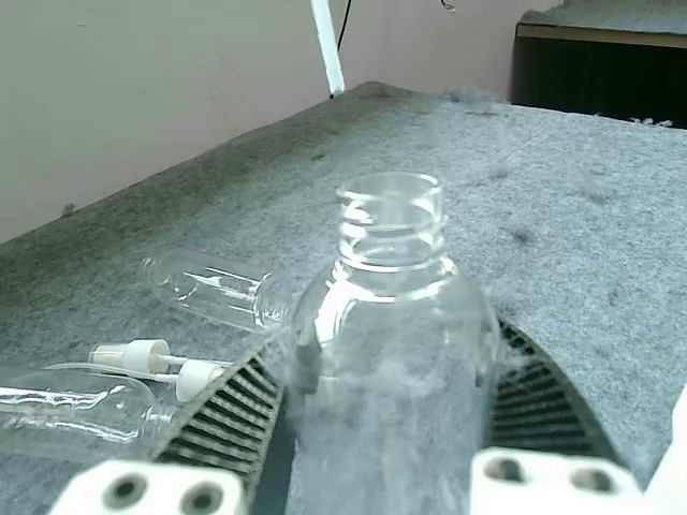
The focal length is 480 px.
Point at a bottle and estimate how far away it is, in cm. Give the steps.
Position in the image: (415, 386)
Opposite edges: (292, 343), (500, 343)
Apparent size = 500 - 292 = 208 px
True size ≈ 4.8 cm
Distance from the camera = focal length × true size / apparent size = 480 × 4.8 / 208 = 11.1 cm
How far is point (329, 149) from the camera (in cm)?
57.2
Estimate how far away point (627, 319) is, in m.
0.303
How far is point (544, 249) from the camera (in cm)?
37.2
